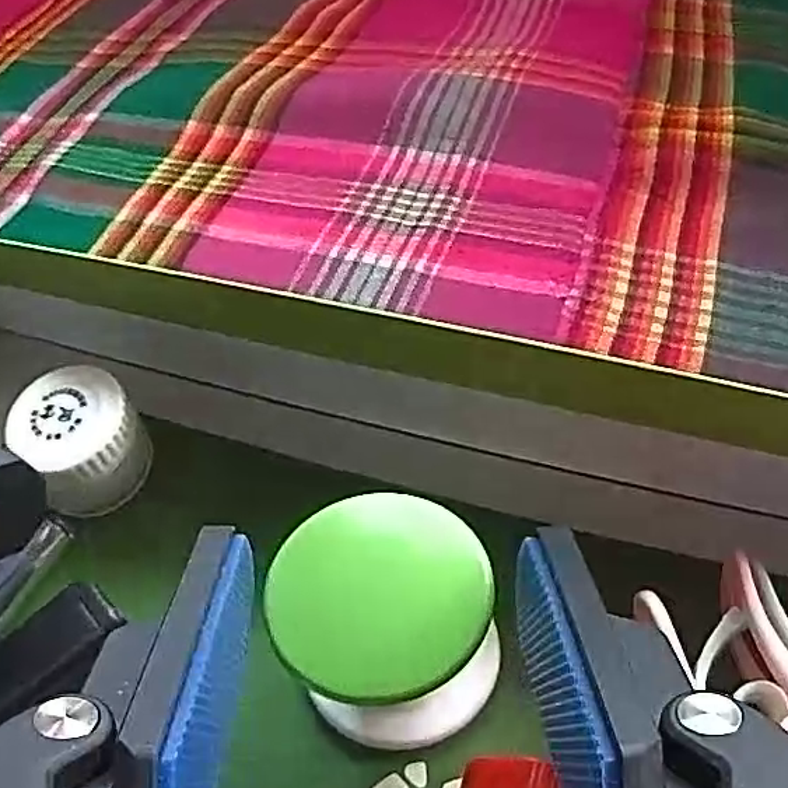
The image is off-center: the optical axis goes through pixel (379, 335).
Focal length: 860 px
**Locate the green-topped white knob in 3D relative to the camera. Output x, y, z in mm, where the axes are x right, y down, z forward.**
(1, 37, 118)

